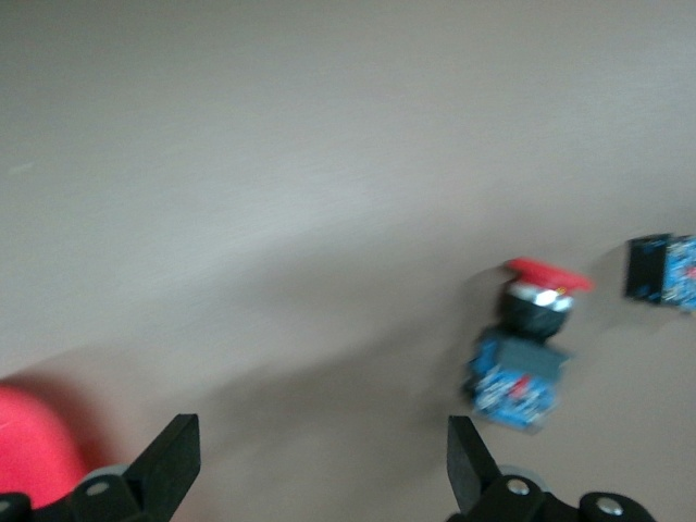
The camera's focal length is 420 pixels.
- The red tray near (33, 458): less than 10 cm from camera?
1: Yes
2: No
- 2
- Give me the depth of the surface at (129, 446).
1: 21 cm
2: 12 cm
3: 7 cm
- 1
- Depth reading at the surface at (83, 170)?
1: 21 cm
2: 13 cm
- 1
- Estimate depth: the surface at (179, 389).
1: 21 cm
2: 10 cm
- 1
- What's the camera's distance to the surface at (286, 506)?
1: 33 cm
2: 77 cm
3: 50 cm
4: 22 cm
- 4
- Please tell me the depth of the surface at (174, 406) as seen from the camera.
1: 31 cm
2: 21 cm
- 2
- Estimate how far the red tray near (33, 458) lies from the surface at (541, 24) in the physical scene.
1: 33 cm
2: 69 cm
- 1
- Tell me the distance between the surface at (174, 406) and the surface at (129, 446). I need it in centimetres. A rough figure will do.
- 3 cm
